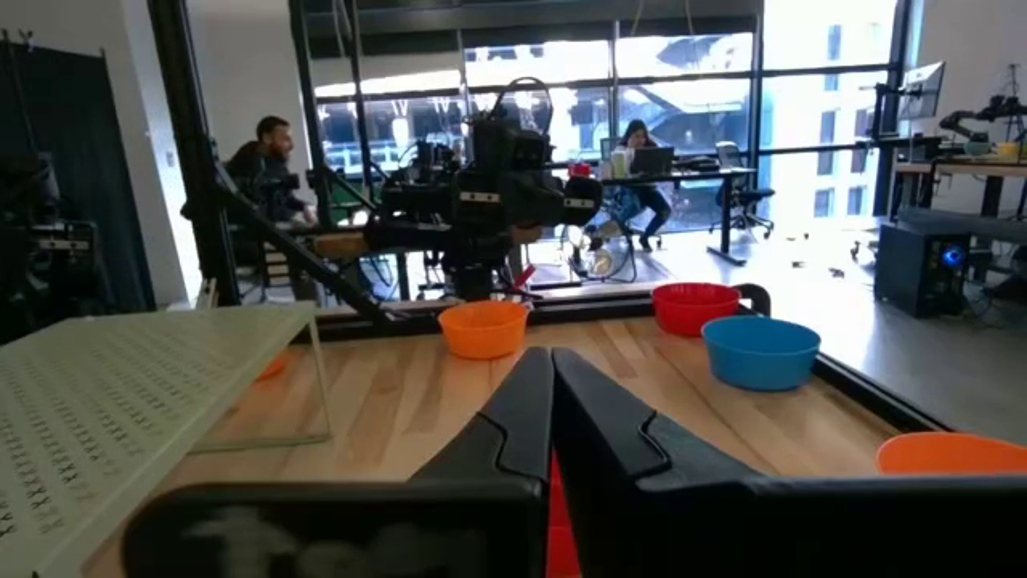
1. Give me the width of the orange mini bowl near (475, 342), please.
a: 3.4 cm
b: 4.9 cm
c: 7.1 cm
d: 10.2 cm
d: 10.2 cm
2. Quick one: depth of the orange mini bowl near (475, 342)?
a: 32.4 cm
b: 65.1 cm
b: 65.1 cm
